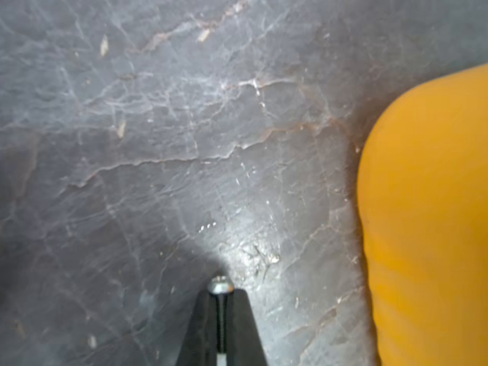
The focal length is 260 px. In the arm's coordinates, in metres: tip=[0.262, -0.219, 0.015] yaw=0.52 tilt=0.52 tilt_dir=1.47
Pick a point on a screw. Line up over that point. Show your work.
Screw: pixel (220, 286)
Going straight down, the gripper lands at: (217, 308)
Gap right in the picture ≈ 0.001 m
Gap up in the picture ≈ 0.008 m
Picture right, in the arm's axes = (cos(yaw), sin(yaw)) = (cos(0.52), sin(0.52)) = (0.868, 0.497)
Picture up, in the arm's axes = (-sin(yaw), cos(yaw)) = (-0.497, 0.868)
Move = gap right × picture right + gap up × picture up = 0.001 × (0.868, 0.497) + 0.008 × (-0.497, 0.868) = (-0.003, 0.007) m
Target = tip + move = (0.262, -0.219) + (-0.003, 0.007) = (0.259, -0.212) m
Distance to move = √((-0.003)² + 0.007²) = 0.008 m
Lined up already (within 0.02 m)? 0.008 < 0.02, so yes
